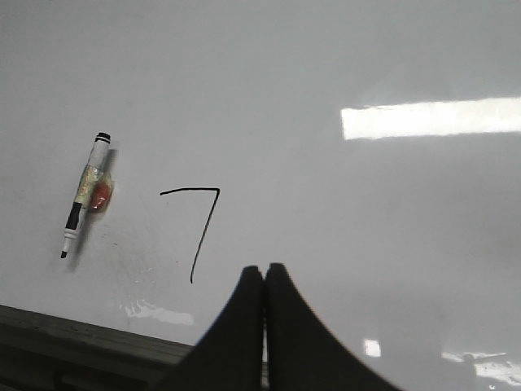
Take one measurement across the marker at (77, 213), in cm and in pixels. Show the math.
Actual size: about 13.7 cm
Edge pixels: (62, 257), (107, 134)
Size in the image = sqrt((107 - 62)^2 + (257 - 134)^2) = 131 px
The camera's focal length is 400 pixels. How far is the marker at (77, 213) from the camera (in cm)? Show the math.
Distance = focal length * actual size / size in the image = 400 * 13.7 / 131 = 41.8 cm
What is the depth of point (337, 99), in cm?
37.8
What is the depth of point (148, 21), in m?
0.51
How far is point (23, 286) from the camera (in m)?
0.44
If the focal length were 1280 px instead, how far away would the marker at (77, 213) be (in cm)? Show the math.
Distance = focal length * actual size / size in the image = 1280 * 13.7 / 131 = 133.9 cm
